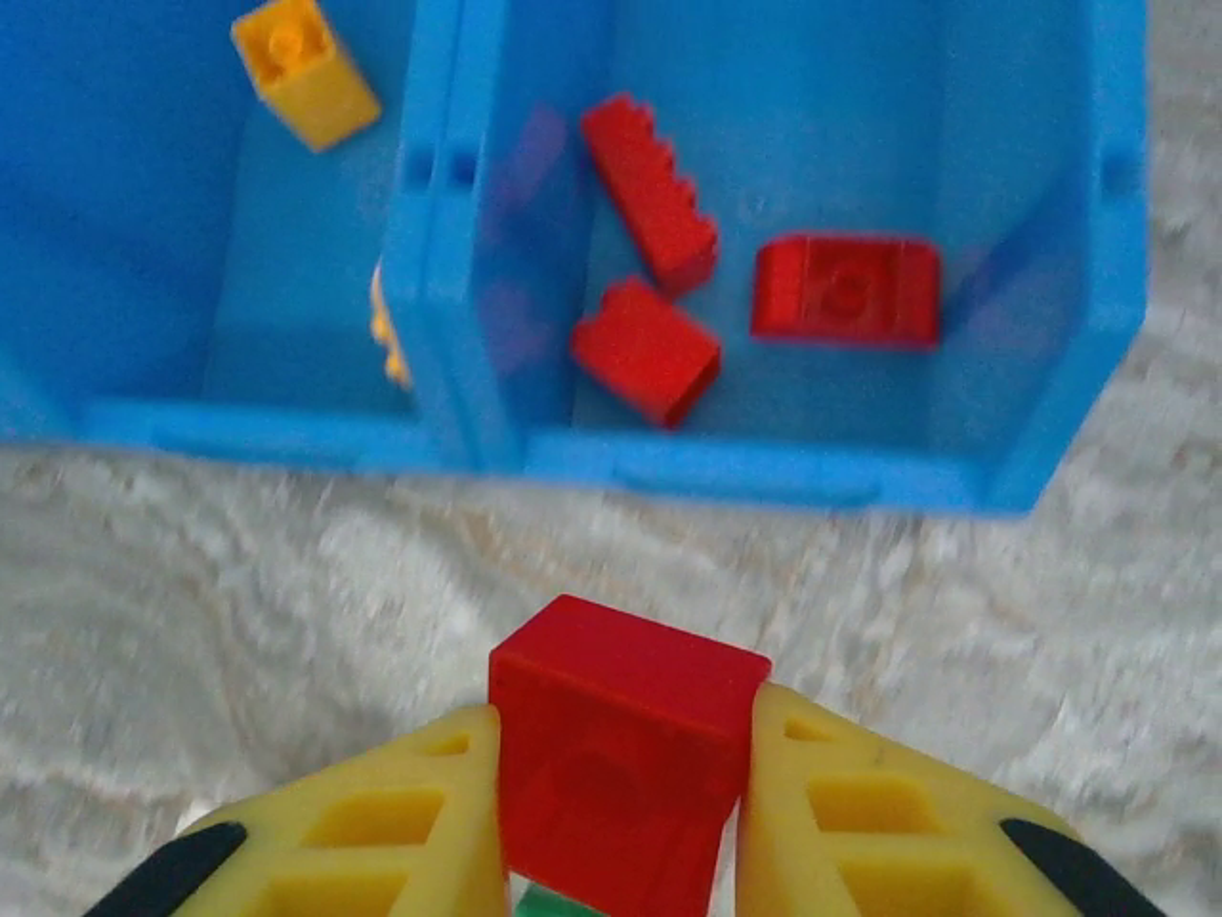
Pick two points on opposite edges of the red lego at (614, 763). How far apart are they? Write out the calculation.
Real span ≈ 2.7 cm
Endpoints: (502, 729), (734, 800)
Span in pixels = √((734 − 502)² + (800 − 729)²) = 243 px
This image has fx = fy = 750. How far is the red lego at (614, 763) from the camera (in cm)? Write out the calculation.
Distance = focal length × real span ÷ span in pixels = 750 × 2.7 ÷ 243 = 8.3 cm
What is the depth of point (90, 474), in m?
0.305
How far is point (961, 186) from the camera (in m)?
0.242
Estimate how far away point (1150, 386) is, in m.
0.248
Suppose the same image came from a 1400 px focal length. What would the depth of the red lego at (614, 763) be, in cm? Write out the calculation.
Distance = focal length × real span ÷ span in pixels = 1400 × 2.7 ÷ 243 = 15.6 cm
